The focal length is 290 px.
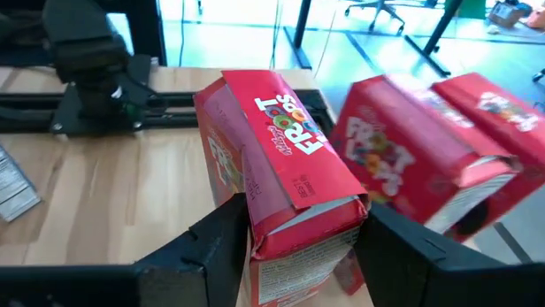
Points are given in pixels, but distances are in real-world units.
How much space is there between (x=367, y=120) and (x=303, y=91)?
44.4 cm

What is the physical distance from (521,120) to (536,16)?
5.456 meters

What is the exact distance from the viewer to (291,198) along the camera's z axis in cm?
7.6

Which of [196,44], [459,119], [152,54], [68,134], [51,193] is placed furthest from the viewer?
[196,44]

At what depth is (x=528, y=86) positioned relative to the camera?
2715mm

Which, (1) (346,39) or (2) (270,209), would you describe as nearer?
(2) (270,209)

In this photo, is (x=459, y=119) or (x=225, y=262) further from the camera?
(x=459, y=119)

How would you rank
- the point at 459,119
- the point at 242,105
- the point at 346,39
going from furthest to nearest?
the point at 346,39
the point at 459,119
the point at 242,105

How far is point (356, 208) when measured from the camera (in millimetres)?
83

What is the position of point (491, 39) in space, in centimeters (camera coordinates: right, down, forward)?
(268.0, -139.7, 345.7)

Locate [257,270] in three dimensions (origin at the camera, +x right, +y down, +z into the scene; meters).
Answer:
(-0.004, 0.034, 0.082)

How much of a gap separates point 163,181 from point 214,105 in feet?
1.103

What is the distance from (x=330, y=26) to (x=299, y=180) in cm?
326.2

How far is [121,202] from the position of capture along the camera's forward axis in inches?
14.80

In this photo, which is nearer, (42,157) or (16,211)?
(16,211)

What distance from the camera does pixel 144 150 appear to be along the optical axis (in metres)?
0.440

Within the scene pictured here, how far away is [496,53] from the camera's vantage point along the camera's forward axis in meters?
3.170

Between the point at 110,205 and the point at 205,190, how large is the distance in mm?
122

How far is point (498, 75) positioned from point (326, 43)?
68.25 inches

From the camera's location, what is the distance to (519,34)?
372.6 centimetres

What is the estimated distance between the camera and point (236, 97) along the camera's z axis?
0.100 m

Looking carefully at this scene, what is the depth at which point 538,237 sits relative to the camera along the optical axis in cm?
151.0

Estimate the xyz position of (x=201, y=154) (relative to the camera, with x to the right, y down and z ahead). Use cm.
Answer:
(-11.2, 0.1, 45.2)
